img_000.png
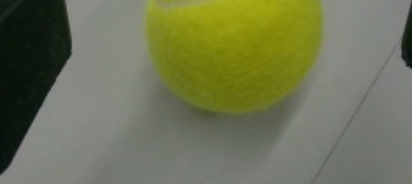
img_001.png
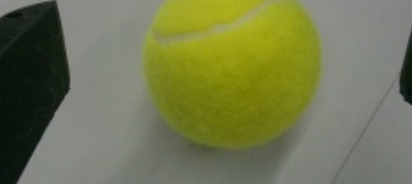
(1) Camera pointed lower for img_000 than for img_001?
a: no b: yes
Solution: b
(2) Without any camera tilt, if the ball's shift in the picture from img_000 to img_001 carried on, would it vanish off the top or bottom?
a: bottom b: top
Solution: a
